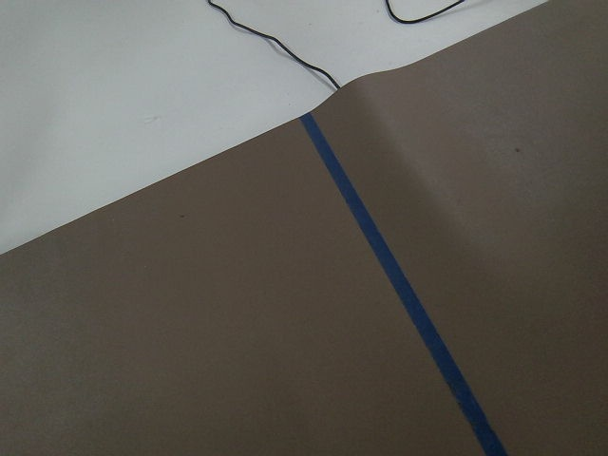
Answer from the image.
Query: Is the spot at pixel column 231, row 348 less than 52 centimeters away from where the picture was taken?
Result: Yep
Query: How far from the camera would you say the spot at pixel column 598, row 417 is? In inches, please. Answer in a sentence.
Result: In camera coordinates, the spot at pixel column 598, row 417 has a depth of 9.1 inches.
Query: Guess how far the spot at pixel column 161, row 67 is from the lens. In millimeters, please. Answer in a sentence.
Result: The depth of the spot at pixel column 161, row 67 is 599 millimeters.
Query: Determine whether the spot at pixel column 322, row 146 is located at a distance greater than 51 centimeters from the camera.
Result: Nope
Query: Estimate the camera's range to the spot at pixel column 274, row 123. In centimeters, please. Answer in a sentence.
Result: The spot at pixel column 274, row 123 is at a depth of 51.0 centimeters.
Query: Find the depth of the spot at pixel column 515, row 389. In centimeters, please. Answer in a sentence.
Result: The distance from the camera to the spot at pixel column 515, row 389 is 24.6 centimeters.
